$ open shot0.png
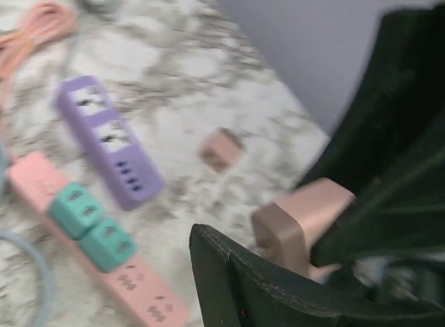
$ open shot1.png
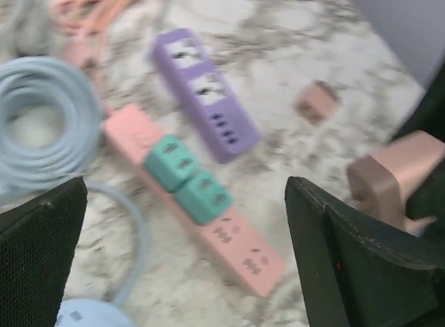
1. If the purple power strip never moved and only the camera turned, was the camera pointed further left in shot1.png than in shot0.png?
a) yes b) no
a
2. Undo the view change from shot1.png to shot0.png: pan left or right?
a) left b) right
a
